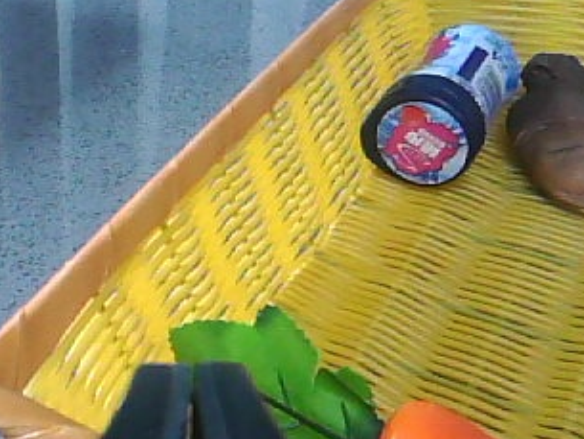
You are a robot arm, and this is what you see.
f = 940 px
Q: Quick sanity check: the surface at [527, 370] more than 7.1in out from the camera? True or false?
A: true
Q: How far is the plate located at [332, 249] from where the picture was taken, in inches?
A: The camera can't see the plate from here.
